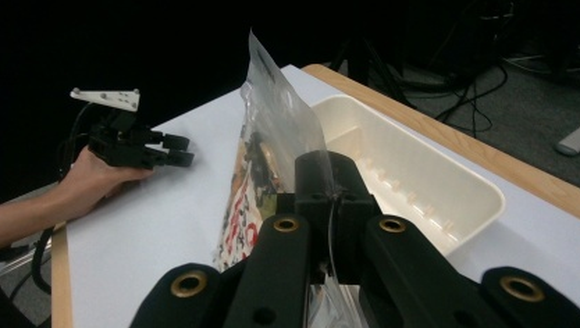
Operator: depth from camera for the tray at (415, 170)
[mm]
Robot: It's 332 mm away.
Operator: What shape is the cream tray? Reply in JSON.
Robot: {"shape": "rectangular with rounded corners"}
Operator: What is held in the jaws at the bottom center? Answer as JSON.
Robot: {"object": "plastic bag"}
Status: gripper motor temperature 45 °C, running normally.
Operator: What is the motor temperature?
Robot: The gripper motor temperature is 45 °C.
Operator: What depth would a depth sensor at the camera report for the surface at (390, 230), in mm?
Robot: Close to 72 mm.
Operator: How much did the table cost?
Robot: Can't tell from the photo.
